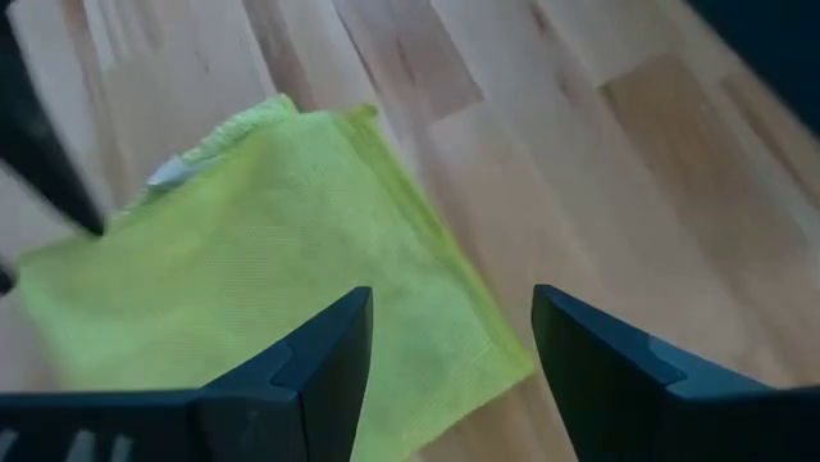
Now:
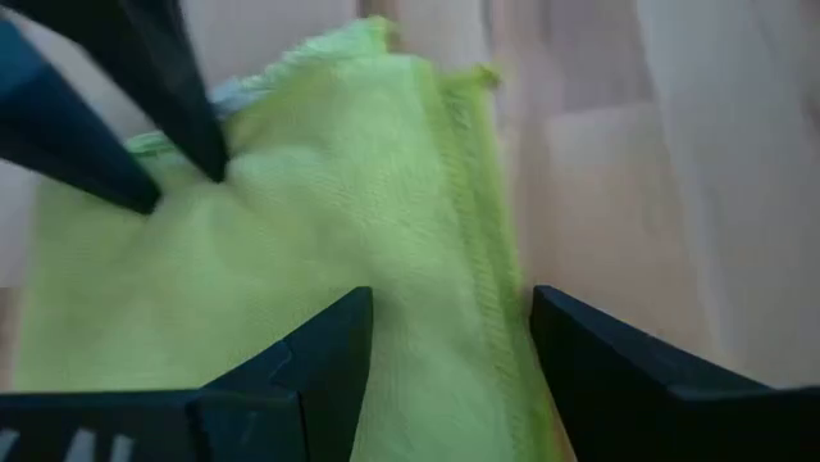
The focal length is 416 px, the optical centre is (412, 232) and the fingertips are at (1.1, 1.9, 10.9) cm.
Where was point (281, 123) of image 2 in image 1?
[242, 177]
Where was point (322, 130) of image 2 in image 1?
[280, 173]
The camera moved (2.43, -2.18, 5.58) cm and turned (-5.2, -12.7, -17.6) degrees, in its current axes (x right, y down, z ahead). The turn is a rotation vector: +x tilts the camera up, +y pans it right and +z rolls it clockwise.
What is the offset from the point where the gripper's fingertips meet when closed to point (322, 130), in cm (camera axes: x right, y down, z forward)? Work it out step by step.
Same point in image 1: (280, 173)
Lens distortion: small
Corrected for the turn = (280, 173) rotated by (5.2, 12.7, 17.6) degrees = (402, 115)
Parallax in x = 402 - 322 = 80 px
Pixels from centre = 402 - 412 = -10 px
Depth = (focal length · move right - pixels from centre · move ahead) / parallax = (416 · 2.43 - (-10) · 5.58) / 80 = (1010.88 - (-55.8)) / 80 = 1066.68 / 80 = 13.3 cm
Right of the camera = (x - centre x) · depth / focal length = (322 - 412) · 13.3 / 416 = -2.9 cm
Down from the camera = (y - centre y) · depth / focal length = (130 - 232) · 13.3 / 416 = -3.3 cm
Offset = (right, down, depth) - fingertips = (-2.9, -3.3, 13.3) - (1.1, 1.9, 10.9) = (-4.0, -5.2, 2.4) cm
Between the fingers? no
